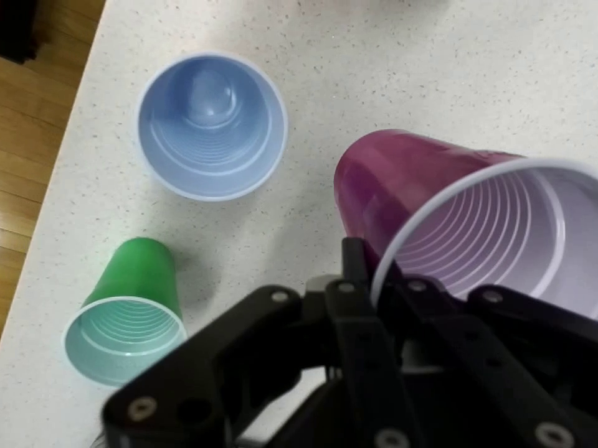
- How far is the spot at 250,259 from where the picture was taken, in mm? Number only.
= 458
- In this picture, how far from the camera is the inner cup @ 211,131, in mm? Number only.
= 371
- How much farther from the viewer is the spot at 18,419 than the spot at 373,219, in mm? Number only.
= 333
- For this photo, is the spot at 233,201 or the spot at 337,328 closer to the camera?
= spot at 337,328
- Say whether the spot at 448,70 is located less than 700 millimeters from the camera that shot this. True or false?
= True
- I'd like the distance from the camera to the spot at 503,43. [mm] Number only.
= 415
